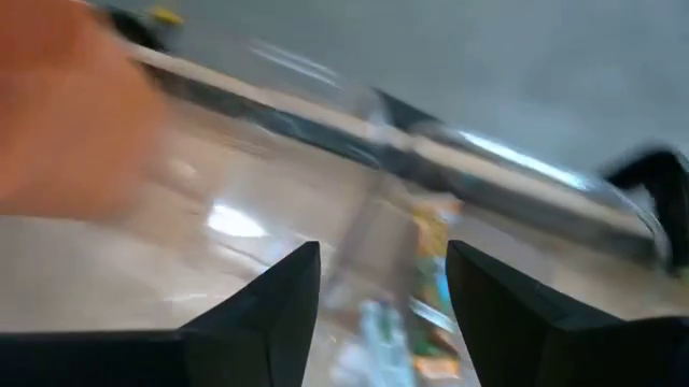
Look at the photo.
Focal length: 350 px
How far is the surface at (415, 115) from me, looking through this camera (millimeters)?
332mm

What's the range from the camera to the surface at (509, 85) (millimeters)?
333mm

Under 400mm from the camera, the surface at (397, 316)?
yes

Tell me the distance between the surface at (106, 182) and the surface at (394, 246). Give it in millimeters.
265mm

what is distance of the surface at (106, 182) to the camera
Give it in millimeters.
313mm

